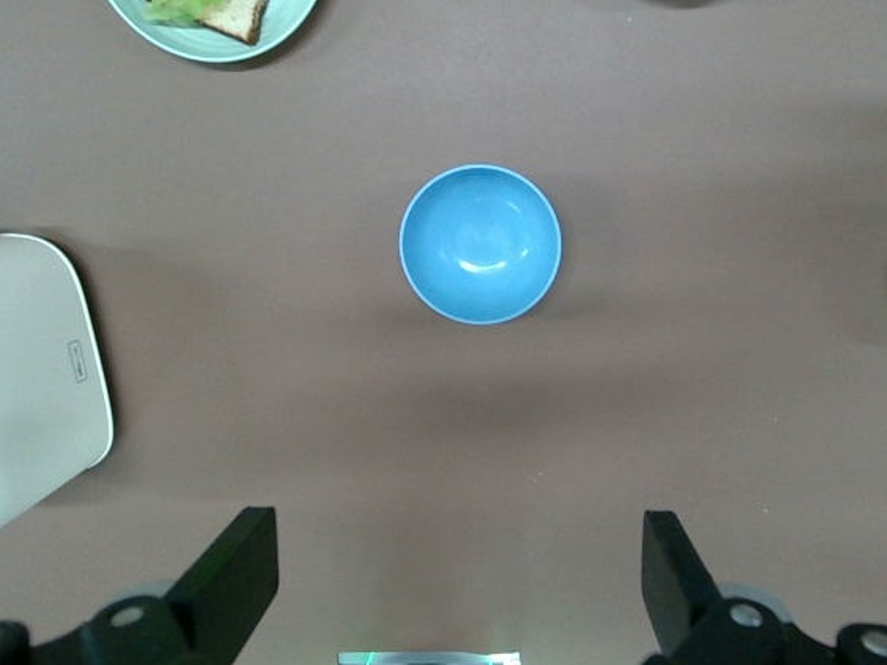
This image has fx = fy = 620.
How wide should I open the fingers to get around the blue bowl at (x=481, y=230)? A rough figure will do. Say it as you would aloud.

one hundred thirty-four millimetres

